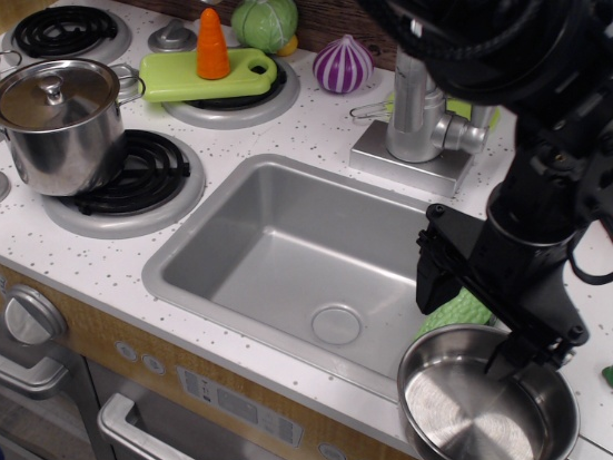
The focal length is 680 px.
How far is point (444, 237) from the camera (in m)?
0.37
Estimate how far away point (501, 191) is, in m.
0.31
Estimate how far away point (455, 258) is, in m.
0.37
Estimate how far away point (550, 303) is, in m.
0.33
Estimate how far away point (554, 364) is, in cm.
33.6
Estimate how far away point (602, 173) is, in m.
0.26
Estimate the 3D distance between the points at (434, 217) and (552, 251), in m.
0.07
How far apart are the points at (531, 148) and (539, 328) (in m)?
0.10
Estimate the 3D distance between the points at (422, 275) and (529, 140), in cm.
11.4
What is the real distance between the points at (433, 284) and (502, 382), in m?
0.06
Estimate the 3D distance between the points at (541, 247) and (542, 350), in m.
0.06
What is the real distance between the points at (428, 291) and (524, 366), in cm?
6.7
